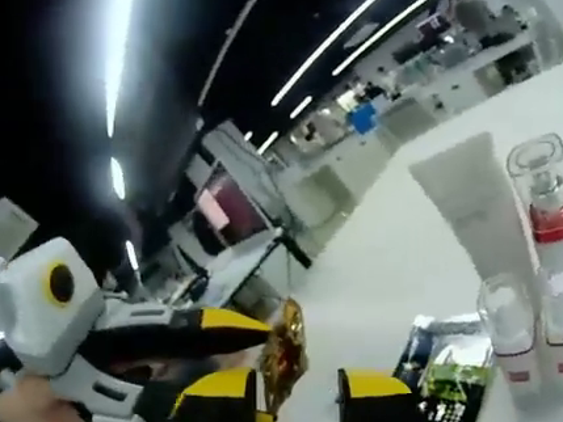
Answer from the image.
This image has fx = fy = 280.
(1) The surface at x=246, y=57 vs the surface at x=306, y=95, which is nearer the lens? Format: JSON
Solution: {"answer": "surface at x=246, y=57"}
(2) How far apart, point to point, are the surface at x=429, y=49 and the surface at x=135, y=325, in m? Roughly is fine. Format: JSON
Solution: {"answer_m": 5.3}
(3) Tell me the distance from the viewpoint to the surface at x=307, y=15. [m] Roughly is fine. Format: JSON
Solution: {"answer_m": 3.5}
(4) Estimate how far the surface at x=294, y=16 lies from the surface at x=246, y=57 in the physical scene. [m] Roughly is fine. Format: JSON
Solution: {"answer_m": 1.0}
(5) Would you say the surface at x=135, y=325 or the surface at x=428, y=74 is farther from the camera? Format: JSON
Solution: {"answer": "surface at x=428, y=74"}
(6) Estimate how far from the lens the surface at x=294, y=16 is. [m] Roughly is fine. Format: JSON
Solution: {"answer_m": 3.5}
